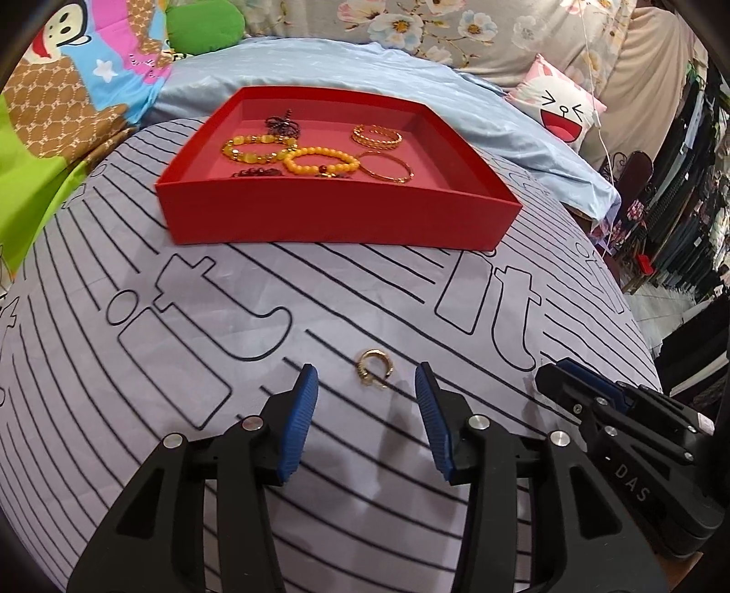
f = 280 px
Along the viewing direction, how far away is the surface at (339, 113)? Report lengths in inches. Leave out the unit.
11.9

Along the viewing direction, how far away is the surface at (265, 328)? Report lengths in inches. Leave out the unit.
5.4

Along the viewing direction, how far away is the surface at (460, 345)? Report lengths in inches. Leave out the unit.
6.1

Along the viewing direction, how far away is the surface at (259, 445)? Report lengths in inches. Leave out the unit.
2.7

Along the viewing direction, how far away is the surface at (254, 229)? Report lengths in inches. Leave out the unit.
6.2

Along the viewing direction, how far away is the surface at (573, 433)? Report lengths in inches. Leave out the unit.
5.2

